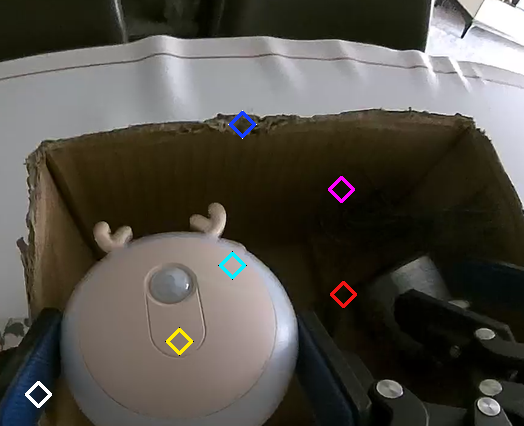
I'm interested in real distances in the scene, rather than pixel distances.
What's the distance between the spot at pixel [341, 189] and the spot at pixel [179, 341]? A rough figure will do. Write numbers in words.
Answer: Sixteen centimetres.
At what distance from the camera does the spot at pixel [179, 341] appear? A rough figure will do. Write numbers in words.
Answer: Nine centimetres.
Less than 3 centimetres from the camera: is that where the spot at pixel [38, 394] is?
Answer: Nope.
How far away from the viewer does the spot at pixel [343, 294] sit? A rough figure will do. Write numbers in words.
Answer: Twenty-seven centimetres.
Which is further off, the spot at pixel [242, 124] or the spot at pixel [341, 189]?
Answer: The spot at pixel [341, 189].
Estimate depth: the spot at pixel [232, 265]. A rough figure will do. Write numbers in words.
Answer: Ten centimetres.
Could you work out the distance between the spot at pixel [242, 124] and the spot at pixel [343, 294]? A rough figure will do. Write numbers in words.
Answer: Sixteen centimetres.
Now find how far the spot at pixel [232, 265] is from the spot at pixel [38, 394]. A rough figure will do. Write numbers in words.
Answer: Six centimetres.
